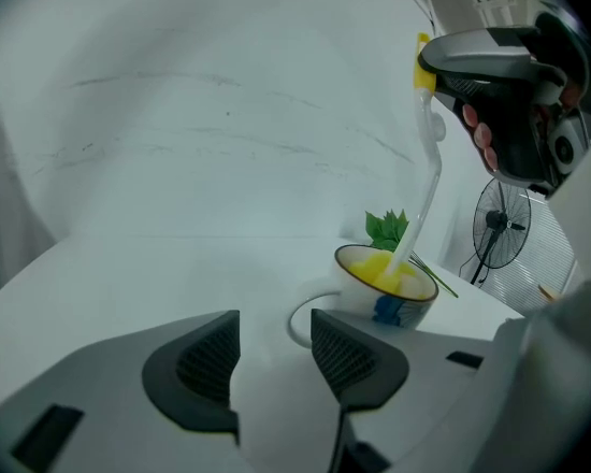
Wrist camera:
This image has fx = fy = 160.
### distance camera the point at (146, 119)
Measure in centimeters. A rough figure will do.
18 cm

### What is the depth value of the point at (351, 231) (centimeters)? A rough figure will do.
51 cm

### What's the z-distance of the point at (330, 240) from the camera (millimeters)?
458 mm

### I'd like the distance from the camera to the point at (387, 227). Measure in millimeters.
415 mm

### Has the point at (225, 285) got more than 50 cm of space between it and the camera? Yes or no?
No

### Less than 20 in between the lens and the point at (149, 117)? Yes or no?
Yes

